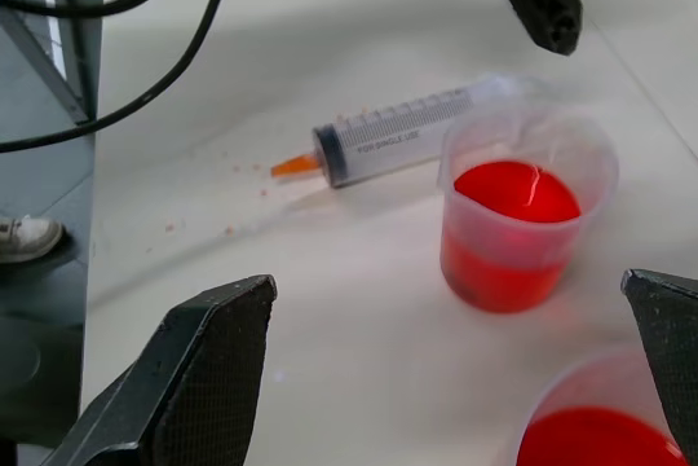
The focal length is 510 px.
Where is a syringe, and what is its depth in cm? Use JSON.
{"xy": [371, 144], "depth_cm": 30.2}
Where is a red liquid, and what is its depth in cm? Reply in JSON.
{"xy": [521, 192], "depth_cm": 26.1}
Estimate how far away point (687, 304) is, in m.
0.081
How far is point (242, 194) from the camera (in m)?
0.315
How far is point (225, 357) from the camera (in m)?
0.074
